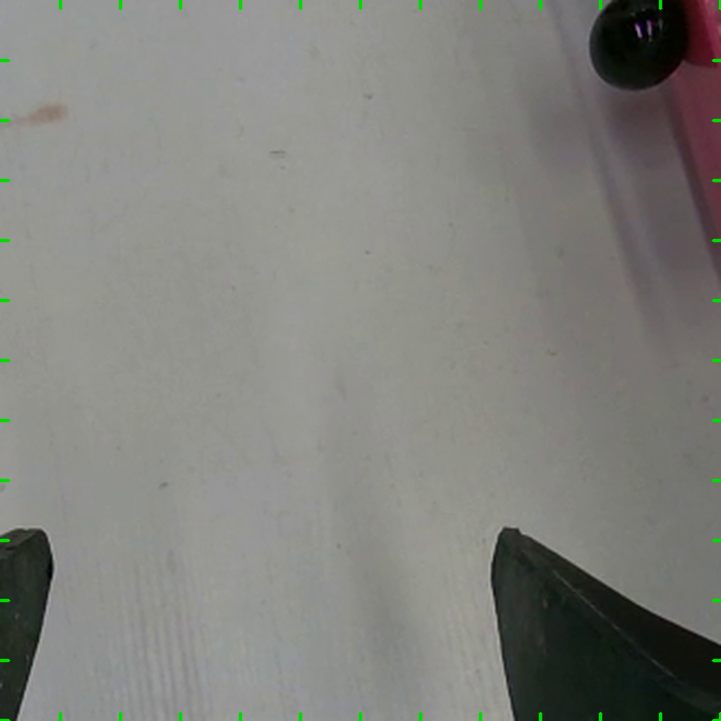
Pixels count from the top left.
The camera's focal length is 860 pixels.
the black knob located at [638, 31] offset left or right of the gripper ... 109 millimeters right
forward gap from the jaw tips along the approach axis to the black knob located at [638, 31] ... 190 millimeters
